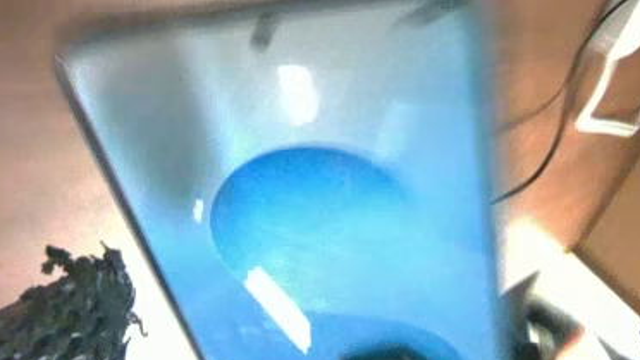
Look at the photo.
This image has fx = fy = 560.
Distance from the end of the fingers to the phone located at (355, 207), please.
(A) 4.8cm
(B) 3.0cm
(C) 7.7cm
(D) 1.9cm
(D) 1.9cm
